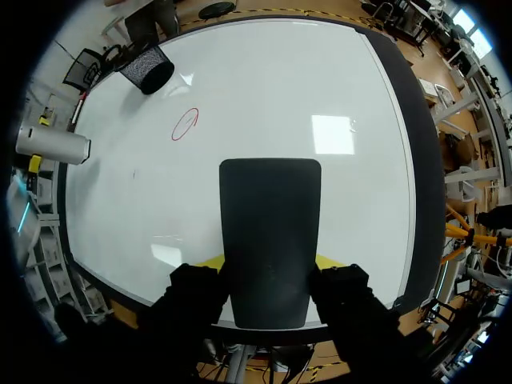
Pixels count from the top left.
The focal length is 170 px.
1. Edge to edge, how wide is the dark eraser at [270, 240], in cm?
4.9 cm
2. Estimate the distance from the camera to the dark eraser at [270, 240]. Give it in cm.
8.2 cm
